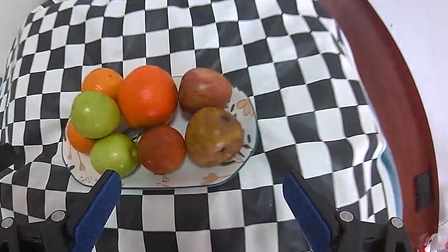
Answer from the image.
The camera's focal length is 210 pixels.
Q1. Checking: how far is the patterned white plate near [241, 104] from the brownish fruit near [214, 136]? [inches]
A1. 3.3

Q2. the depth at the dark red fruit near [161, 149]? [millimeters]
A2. 219

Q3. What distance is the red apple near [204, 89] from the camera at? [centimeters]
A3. 24.2

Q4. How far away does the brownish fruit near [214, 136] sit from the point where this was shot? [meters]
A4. 0.211

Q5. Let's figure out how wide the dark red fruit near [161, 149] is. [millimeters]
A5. 56

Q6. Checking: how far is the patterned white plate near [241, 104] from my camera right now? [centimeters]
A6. 27.6

